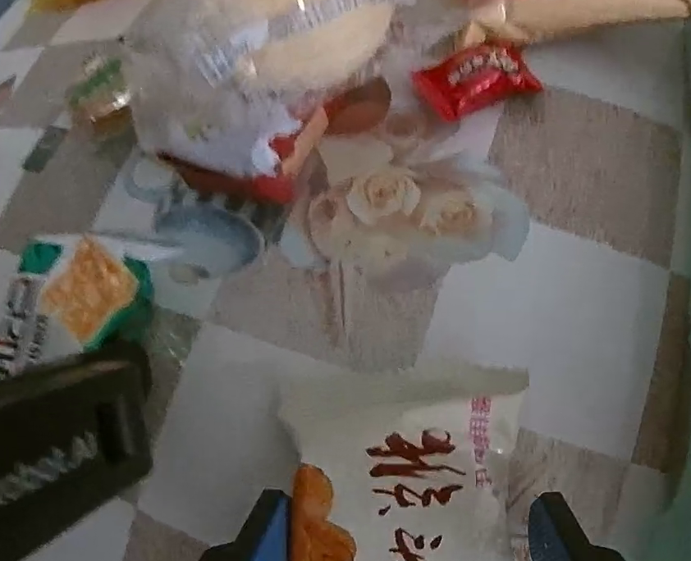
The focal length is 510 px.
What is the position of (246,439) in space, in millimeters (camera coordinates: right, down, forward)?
(-29, 44, 137)

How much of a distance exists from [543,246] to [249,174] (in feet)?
0.295

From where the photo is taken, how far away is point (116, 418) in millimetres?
71

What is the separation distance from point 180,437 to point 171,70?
0.102 m

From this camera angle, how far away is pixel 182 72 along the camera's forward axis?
111 mm

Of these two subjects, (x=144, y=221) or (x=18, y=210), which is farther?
(x=18, y=210)

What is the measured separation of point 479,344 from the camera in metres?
0.135

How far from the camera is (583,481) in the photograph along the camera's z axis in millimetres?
116

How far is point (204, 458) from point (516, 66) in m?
0.162

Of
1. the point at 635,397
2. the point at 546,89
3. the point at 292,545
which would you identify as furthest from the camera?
the point at 546,89

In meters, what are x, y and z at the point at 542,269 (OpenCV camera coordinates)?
(0.057, -0.004, 0.141)

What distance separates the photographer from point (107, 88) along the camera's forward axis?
178 millimetres

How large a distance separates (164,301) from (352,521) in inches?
3.79

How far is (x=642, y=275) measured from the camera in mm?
135

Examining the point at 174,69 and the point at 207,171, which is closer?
the point at 174,69

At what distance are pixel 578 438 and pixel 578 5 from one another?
5.69 inches

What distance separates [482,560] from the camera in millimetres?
92

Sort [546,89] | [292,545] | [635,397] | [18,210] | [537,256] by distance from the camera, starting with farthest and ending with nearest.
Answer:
1. [18,210]
2. [546,89]
3. [537,256]
4. [635,397]
5. [292,545]

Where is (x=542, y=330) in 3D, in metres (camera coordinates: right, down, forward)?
(0.055, 0.013, 0.134)

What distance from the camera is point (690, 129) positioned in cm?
15.1

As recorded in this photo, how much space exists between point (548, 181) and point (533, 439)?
0.268 feet

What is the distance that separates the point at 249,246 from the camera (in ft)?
0.527

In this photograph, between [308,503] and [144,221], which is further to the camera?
[144,221]
